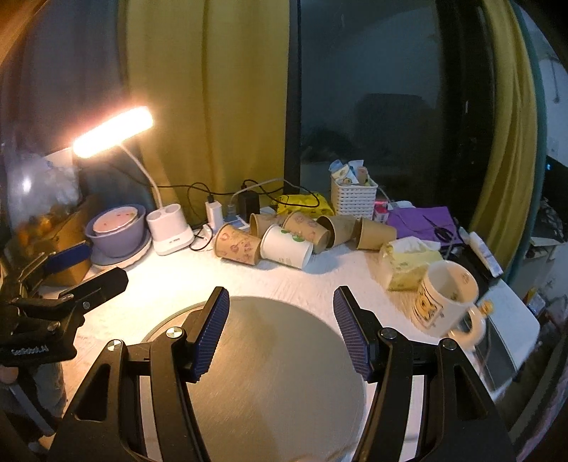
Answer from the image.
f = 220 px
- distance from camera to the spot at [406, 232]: 45.5 centimeters
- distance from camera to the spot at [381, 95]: 61.4 centimeters
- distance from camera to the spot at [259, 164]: 49.2 centimeters
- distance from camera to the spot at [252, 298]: 35.1 centimeters
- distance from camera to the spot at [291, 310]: 32.8 centimeters
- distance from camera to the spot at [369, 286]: 36.5 centimeters
